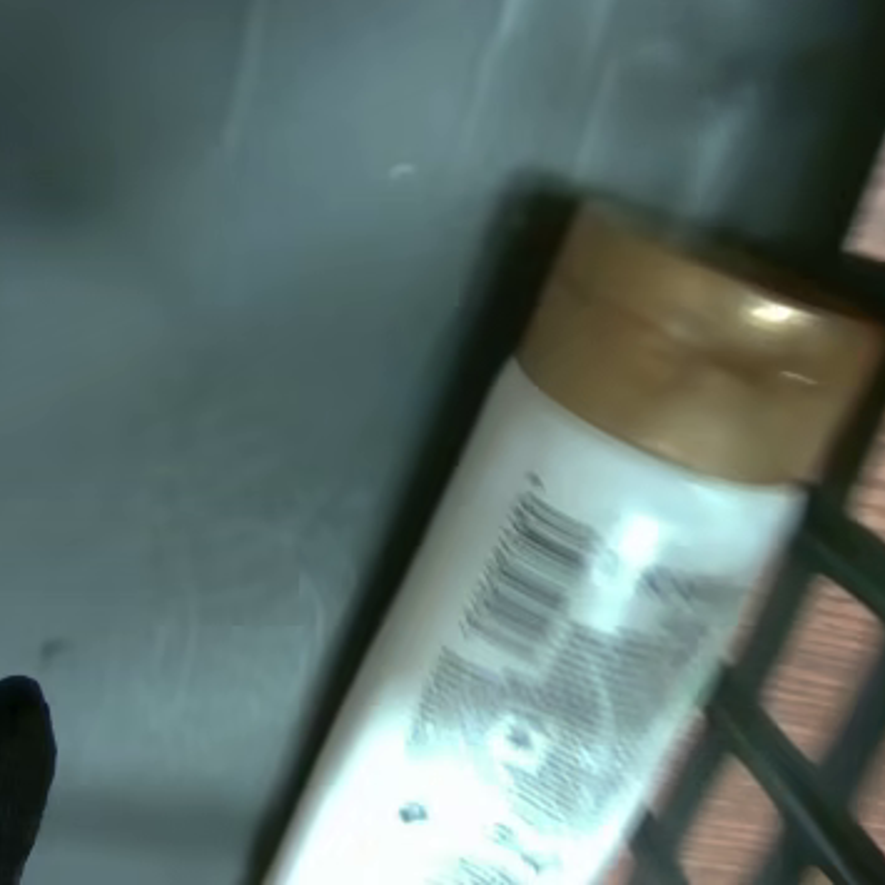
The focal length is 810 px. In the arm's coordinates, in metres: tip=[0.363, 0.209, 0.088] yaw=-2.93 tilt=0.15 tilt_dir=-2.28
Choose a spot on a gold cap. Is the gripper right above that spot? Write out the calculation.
Gold cap: pixel (689, 352)
Going straight down, the gripper lands at: (418, 486)
Offset right in the image: about 0.038 m
Offset up in the image: about 0.036 m
Image right, in the arm's axes = (cos(yaw), sin(yaw)) = (cos(-2.93), sin(-2.93)) = (-0.978, -0.210)
Image up, in the arm's axes = (-sin(yaw), cos(yaw)) = (0.210, -0.978)
Move = offset right * image right + offset up * image up = 0.038 * (-0.978, -0.210) + 0.036 * (0.210, -0.978) = (-0.030, -0.043) m
Goal = tip + move = (0.363, 0.209) + (-0.030, -0.043) = (0.333, 0.166) m
Length of the move = sqrt((-0.030)^2 + (-0.043)^2) = 0.052 m
Lined up (within 0.02 m)? 0.052 >= 0.02, so no
